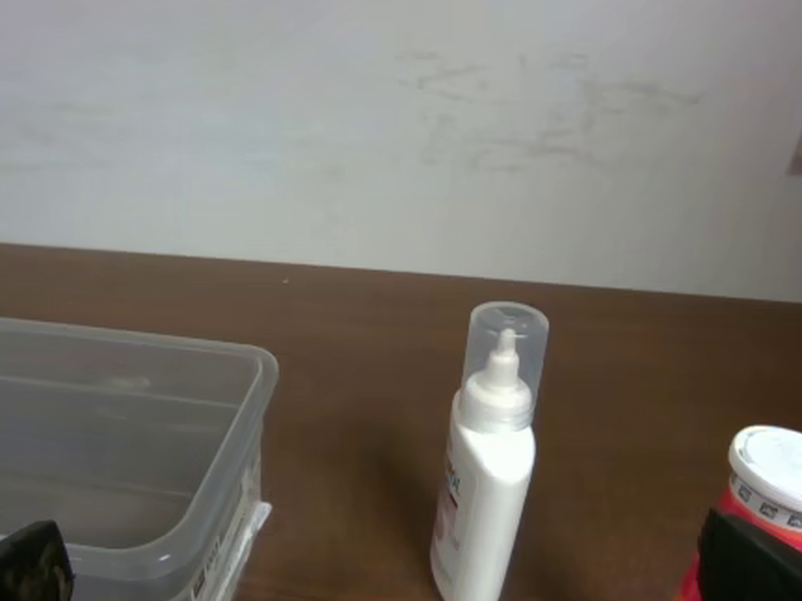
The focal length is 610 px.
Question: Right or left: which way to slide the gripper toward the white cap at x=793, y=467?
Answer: Right.

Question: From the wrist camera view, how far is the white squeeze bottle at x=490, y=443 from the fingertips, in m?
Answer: About 0.151 metres.

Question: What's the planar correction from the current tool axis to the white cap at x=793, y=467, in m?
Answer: Right 0.124 metres, down 0.035 metres.

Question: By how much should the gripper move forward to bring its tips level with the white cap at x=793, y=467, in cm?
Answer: About 6.9 centimetres.

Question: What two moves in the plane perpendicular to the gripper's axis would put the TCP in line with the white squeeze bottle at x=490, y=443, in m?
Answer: Right 0.050 metres, down 0.066 metres.

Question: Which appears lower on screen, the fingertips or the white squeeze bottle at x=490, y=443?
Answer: The fingertips.

